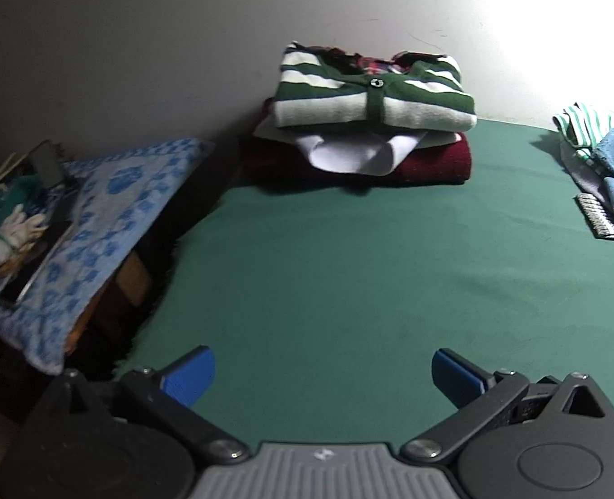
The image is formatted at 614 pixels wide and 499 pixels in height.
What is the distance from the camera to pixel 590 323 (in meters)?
0.220

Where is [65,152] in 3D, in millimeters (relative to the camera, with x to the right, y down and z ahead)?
(-651, -269, 706)

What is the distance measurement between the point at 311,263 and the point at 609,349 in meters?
0.296

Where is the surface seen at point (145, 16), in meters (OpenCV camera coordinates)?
(-0.309, -0.439, 0.464)

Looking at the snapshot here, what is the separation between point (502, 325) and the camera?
239 millimetres

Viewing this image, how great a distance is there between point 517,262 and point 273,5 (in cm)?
51.8

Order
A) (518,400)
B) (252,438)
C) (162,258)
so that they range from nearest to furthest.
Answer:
(518,400), (252,438), (162,258)

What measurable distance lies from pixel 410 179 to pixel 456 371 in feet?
0.983

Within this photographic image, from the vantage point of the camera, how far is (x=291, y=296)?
0.947 feet

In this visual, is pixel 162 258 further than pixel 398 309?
Yes

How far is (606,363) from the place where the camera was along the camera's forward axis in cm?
18.9

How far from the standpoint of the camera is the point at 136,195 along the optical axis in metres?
0.475

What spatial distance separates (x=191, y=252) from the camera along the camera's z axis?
34.6 centimetres

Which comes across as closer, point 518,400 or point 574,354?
point 518,400

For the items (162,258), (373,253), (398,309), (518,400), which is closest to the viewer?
(518,400)

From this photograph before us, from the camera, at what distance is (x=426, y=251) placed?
30.7 centimetres

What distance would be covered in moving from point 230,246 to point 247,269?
0.132ft

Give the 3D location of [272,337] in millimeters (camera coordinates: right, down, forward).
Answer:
(-28, 70, 261)

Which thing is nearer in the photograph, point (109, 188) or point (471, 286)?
point (471, 286)

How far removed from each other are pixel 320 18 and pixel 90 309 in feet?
1.762

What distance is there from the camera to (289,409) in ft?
0.711

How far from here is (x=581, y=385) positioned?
0.228 ft

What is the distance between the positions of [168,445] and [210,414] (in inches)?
7.37
